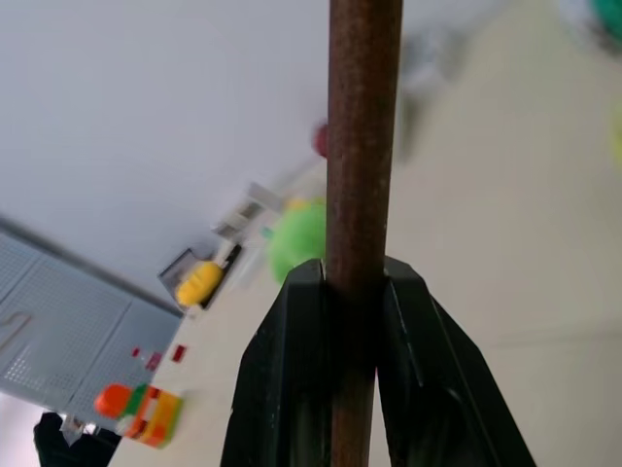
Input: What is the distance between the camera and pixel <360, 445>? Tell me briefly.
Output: It's 9.0 cm away.
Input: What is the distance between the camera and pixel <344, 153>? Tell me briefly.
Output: It's 6.9 cm away.
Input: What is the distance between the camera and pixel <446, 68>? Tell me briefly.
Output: It's 42.6 cm away.
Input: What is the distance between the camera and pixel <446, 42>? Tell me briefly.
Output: It's 44.8 cm away.
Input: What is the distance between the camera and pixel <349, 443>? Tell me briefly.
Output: It's 8.9 cm away.
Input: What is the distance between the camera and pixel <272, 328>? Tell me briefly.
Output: It's 7.1 cm away.
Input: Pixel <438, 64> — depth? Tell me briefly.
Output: Close to 42.2 cm.
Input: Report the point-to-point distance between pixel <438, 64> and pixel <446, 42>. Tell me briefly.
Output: 5.0 cm
